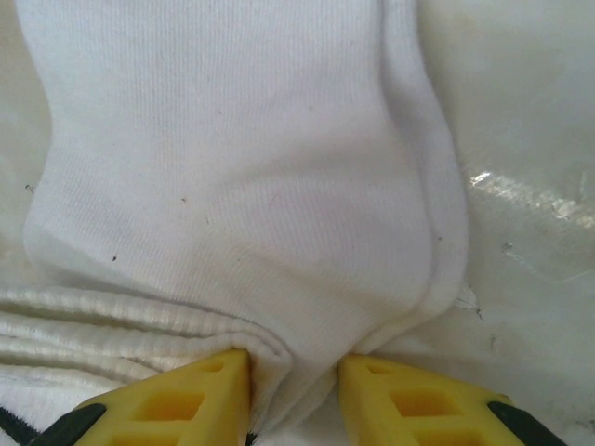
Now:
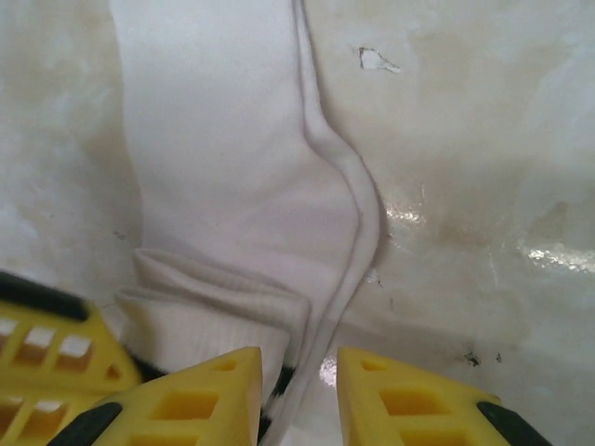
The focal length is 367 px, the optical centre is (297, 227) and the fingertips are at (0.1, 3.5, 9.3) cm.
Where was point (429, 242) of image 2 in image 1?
[575, 261]
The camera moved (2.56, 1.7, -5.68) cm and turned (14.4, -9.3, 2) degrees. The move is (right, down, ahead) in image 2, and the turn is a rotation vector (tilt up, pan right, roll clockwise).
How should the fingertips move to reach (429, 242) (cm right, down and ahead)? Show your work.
Same point in image 1: (575, 261)
Lens distortion: small
Without the rotation = (575, 261) rotated by (-14.4, 9.3, -2) degrees = (708, 359)
Parallax in x = 708 - 429 = 279 px
Pixels from centre = 708 - 297 = 411 px
Depth = (focal length * move right - pixels from centre * move ahead) / parallax = (367 * 2.56 - 411 * (-5.68)) / 279 = (939.52 - (-2334.48)) / 279 = 3274 / 279 = 11.7 cm
Right of the camera = (x - centre x) * depth / focal length = (429 - 297) * 11.7 / 367 = 4.2 cm
Down from the camera = (y - centre y) * depth / focal length = (242 - 227) * 11.7 / 367 = 0.5 cm
Offset = (right, down, depth) - fingertips = (4.2, 0.5, 11.7) - (0.1, 3.5, 9.3) = (4.1, -3.0, 2.4) cm
If I closed now, would that point be between the fingertips? no
